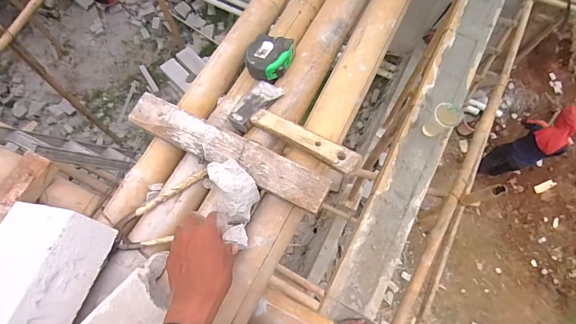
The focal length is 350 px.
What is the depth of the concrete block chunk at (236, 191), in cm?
52.5
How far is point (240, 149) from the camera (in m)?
0.541
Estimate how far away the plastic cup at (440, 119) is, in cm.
131.7
